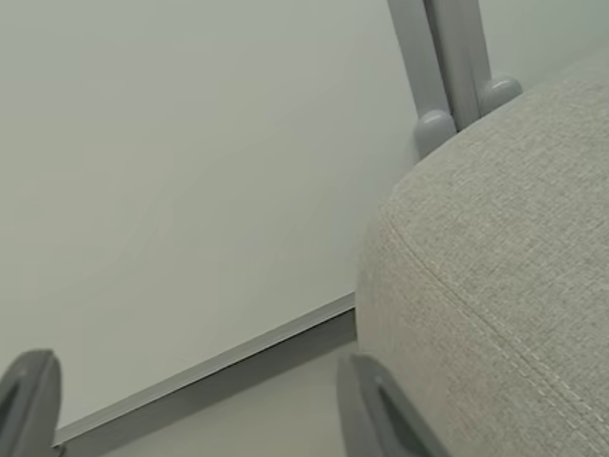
Of the pair point (383, 212) and point (592, 0), the one farther out is point (592, 0).
Point (494, 149) appears at a camera distance of 0.41 m.
Point (202, 405) sits 0.84 m from the camera.
From the viewpoint of this photo, point (176, 452) is 0.79 m away.
Point (78, 298) lies at roughly 0.71 m from the camera.
Point (102, 352) has a depth from the camera of 0.74 m.
The estimated distance from point (176, 452) to point (202, 405) is 0.07 m.
